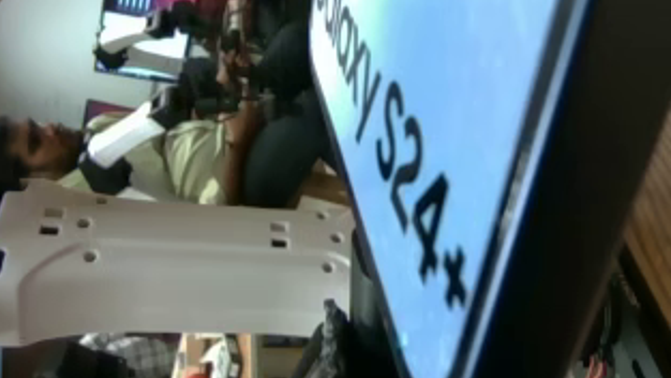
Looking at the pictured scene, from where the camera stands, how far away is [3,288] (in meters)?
0.324

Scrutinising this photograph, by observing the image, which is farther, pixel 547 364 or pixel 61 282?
pixel 61 282

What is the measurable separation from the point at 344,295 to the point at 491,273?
0.339 m

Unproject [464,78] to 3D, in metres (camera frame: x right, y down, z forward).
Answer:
(0.009, -0.007, 0.045)

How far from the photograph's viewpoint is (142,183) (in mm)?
1786

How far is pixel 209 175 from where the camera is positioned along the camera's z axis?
5.803 ft

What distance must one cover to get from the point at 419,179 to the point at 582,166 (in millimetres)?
18

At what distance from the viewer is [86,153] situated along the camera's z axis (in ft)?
5.624

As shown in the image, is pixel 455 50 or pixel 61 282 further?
pixel 61 282

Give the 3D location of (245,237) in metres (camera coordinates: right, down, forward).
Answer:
(-0.044, 0.023, 0.361)

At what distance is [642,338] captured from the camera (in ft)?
1.284

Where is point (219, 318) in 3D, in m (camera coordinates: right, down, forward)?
(-0.057, 0.064, 0.369)

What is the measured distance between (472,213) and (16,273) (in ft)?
1.050

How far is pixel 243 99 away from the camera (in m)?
1.750

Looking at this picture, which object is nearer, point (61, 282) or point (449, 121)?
point (449, 121)

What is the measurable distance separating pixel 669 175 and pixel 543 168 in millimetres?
429

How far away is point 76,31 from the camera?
3681 millimetres

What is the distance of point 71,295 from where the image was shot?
341 mm

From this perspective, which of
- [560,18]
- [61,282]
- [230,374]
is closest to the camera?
[560,18]

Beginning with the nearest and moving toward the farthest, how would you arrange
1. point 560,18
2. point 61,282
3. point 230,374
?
point 560,18
point 61,282
point 230,374

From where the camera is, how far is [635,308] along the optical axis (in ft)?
1.331

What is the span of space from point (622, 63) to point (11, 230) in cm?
33.8
